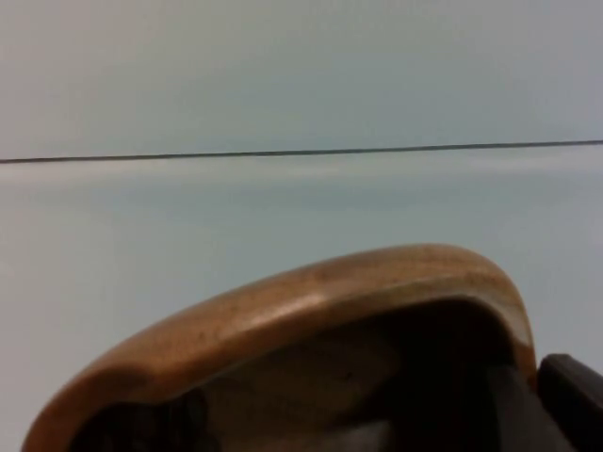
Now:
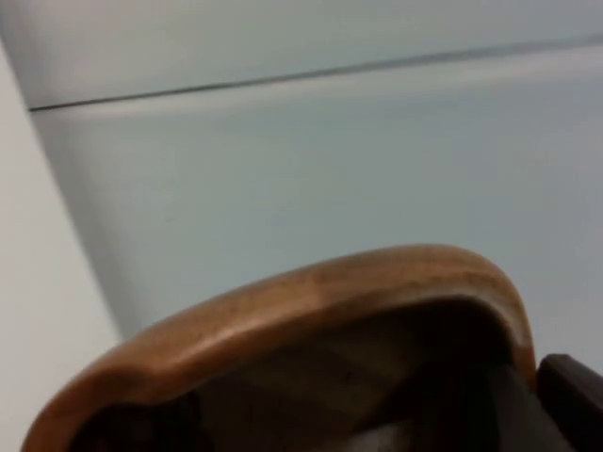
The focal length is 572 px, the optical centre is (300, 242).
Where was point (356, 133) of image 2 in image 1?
[193, 219]
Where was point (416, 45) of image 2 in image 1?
[251, 147]
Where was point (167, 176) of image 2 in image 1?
out of view
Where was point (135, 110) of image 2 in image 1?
out of view
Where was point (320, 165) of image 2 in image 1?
[157, 247]
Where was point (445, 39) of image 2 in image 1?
[275, 144]
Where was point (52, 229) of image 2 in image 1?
out of view
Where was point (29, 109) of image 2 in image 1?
out of view
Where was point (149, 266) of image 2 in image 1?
out of view
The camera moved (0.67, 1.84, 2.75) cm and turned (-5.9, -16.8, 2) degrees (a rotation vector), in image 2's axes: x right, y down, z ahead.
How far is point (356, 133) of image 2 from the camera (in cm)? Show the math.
In image 1: (193, 219)
Lens distortion: small
Without the rotation = (193, 219) rotated by (5.9, 16.8, -2) degrees = (360, 161)
Disparity in y = 161 − 133 = 28 px
Pixels from centre = 161 − 242 = -81 px
Depth = (focal length × move down − pixels from centre × move ahead) ÷ disparity = (572 × 1.84 − (-81) × 2.75) ÷ 28 = (1052.48 − (-222.75)) ÷ 28 = 1275.23 ÷ 28 = 45.5 cm
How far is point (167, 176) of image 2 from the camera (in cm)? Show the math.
In image 1: out of view, so can't triangulate
Depth ≈ 49.4 cm
